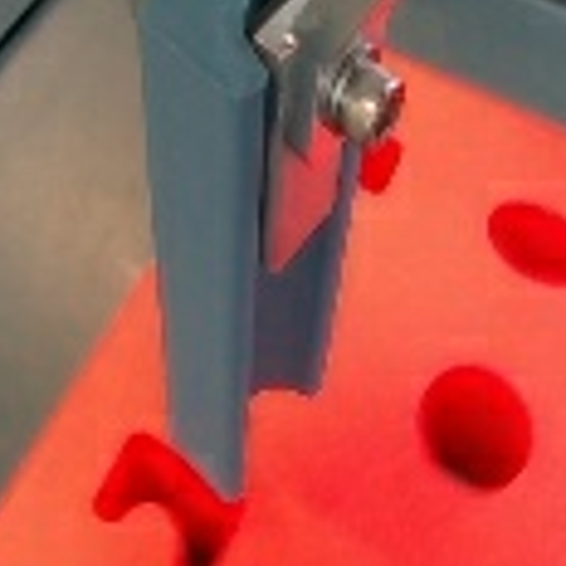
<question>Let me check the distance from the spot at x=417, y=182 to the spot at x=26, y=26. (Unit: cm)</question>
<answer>23.8 centimetres</answer>
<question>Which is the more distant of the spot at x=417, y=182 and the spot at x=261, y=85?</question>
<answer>the spot at x=417, y=182</answer>
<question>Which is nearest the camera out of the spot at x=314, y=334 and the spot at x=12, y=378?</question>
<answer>the spot at x=314, y=334</answer>
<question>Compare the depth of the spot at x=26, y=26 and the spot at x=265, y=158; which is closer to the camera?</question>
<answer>the spot at x=265, y=158</answer>
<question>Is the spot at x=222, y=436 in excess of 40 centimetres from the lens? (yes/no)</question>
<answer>no</answer>
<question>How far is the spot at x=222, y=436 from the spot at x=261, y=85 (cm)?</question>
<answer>7.7 centimetres</answer>
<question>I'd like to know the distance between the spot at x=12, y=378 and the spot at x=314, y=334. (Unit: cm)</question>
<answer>17.8 centimetres</answer>
